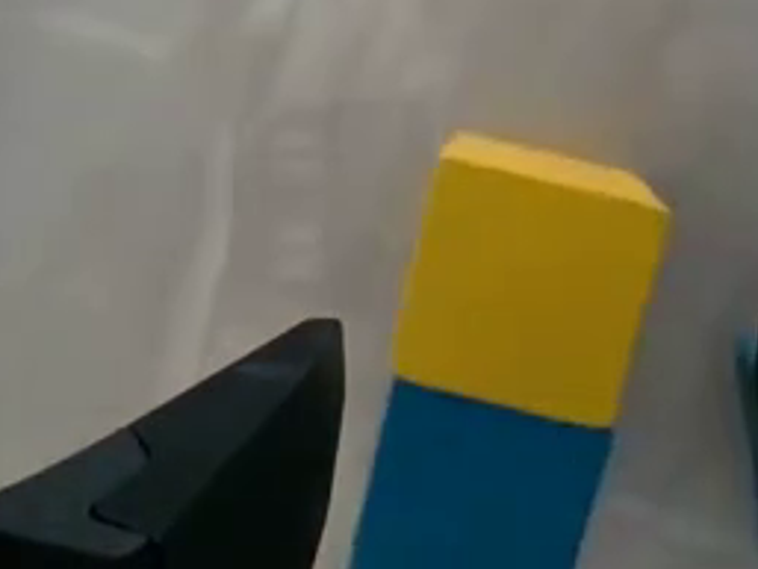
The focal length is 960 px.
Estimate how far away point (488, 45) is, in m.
0.140
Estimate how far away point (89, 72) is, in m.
0.146
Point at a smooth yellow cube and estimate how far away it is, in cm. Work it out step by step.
Position in the image: (532, 275)
Edge pixels: (417, 250), (642, 309)
Apparent span = √((642 − 417)² + (309 − 250)²) = 233 px
True span ≈ 2.7 cm
Distance = focal length × true span / apparent span = 960 × 2.7 / 233 = 11.1 cm
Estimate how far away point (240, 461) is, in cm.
7.0
